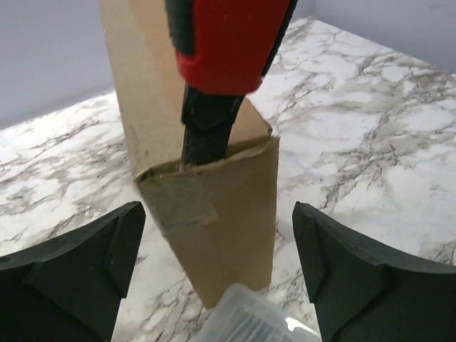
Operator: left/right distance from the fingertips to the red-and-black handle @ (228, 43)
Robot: 6 mm to the right.
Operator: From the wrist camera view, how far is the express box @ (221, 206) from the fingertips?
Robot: 15 mm.
